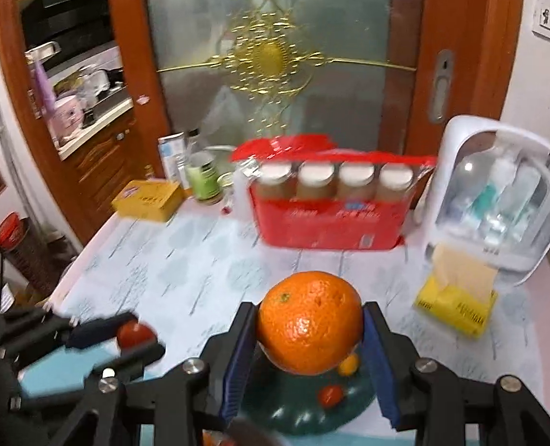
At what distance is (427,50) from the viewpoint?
429mm

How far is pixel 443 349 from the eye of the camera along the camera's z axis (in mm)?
394

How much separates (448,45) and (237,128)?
0.516 m

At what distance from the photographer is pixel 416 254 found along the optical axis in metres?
0.551

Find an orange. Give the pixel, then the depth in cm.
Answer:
[309,322], 10.2 cm

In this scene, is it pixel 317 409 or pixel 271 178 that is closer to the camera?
pixel 317 409

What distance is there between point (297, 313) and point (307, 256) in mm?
478

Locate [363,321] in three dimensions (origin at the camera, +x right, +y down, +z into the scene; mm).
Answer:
(35, 40, 110)

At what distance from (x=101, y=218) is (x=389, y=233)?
60.75 inches

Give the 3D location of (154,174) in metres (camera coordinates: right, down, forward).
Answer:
(-0.382, -0.153, 0.870)

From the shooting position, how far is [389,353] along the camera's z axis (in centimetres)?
8.0

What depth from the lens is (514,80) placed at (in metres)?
0.374

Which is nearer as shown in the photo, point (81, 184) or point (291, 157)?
point (291, 157)

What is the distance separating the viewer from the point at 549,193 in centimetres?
31.7

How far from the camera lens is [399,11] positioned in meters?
0.414

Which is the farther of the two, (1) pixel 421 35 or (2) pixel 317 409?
(1) pixel 421 35

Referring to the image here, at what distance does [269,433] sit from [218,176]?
1.830 feet

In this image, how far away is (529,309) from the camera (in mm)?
403
